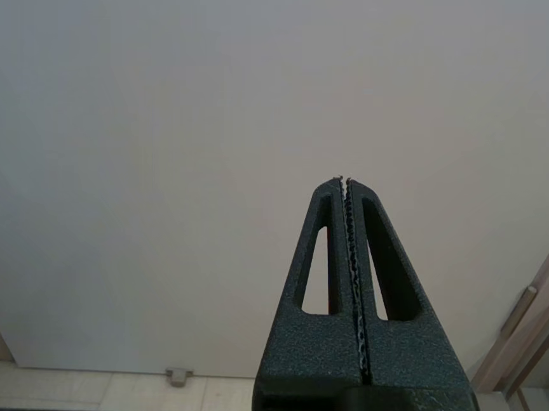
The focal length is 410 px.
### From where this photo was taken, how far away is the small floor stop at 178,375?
Somewhere near 80.7 cm.

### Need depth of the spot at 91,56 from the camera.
Roughly 47.2 cm.

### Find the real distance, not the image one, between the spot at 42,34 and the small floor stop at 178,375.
62.9 cm

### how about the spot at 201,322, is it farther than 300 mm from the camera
yes

